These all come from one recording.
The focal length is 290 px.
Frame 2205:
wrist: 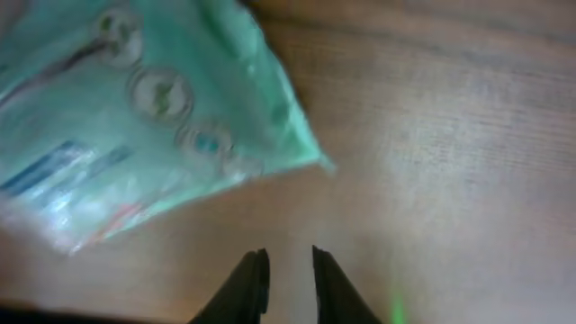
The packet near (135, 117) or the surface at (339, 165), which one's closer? It's the packet near (135, 117).
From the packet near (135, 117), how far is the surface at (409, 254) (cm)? Straight line: 15.2 cm.
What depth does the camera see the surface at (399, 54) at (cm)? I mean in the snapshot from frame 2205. I'd estimate 8.3 cm.
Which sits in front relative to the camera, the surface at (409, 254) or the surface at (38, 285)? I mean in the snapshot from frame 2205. The surface at (409, 254) is nearer the lens.
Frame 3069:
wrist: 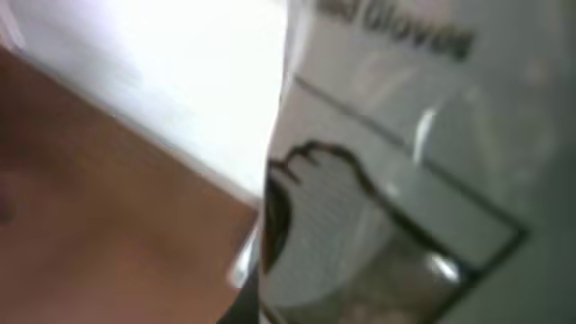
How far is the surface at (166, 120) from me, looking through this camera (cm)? It's about 59.9 cm away.
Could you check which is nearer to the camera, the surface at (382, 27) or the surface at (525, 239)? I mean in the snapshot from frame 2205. The surface at (382, 27), by the look of it.
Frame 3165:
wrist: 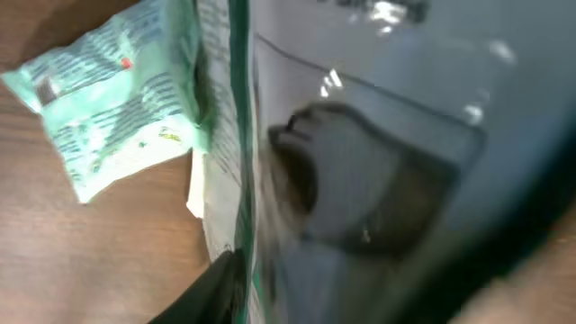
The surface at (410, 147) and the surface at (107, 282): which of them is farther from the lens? The surface at (107, 282), it's more distant.
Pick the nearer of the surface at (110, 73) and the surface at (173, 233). The surface at (110, 73) is nearer.
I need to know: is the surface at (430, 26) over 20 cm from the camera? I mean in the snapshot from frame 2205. no
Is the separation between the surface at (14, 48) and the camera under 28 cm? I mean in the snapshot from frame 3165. yes
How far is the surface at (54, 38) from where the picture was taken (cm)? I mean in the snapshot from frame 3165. Approximately 16.0 cm.
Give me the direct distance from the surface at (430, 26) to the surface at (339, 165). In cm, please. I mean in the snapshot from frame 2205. That's roughly 5.7 cm.
